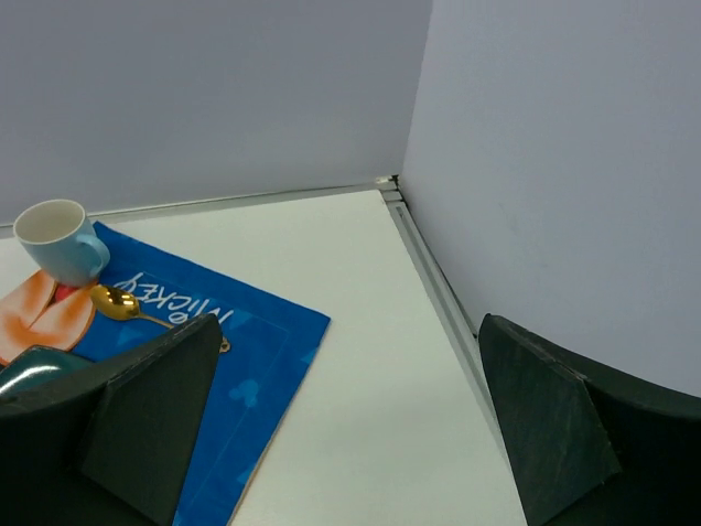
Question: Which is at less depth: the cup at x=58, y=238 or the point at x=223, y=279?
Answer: the cup at x=58, y=238

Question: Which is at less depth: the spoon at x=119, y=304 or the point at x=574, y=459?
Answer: the point at x=574, y=459

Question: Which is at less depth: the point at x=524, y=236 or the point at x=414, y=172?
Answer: the point at x=524, y=236

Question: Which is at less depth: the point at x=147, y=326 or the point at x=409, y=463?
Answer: the point at x=409, y=463

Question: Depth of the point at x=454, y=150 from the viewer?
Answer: around 61.2 centimetres

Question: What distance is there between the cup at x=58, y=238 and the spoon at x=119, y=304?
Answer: around 10.9 centimetres

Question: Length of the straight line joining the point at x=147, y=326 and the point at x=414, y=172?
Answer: around 48.6 centimetres

